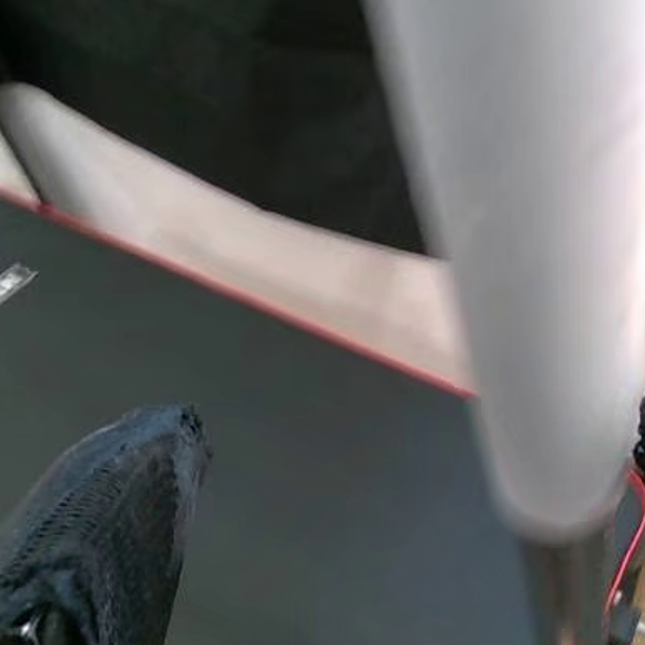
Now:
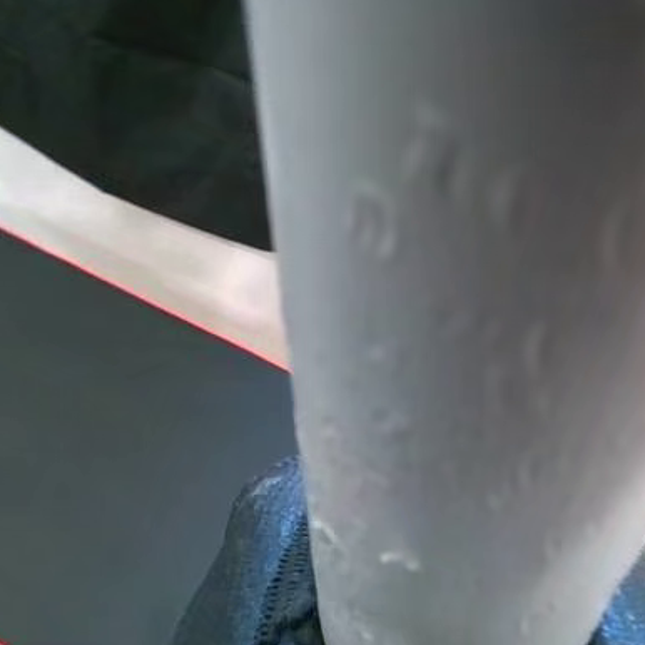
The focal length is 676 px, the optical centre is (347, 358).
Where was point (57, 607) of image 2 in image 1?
out of view
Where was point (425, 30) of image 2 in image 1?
out of view
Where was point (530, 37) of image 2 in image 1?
out of view
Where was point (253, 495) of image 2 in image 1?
on the gripper
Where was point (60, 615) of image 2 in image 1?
out of view
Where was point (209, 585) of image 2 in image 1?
on the gripper
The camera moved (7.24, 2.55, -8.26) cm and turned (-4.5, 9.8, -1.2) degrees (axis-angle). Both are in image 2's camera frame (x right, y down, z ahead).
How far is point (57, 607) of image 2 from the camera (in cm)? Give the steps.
Match in image 1: out of view, so can't triangulate
Depth by eye ≈ 39.3 cm
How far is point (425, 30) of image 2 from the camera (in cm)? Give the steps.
Match in image 1: out of view, so can't triangulate
Depth by eye ≈ 4.1 cm
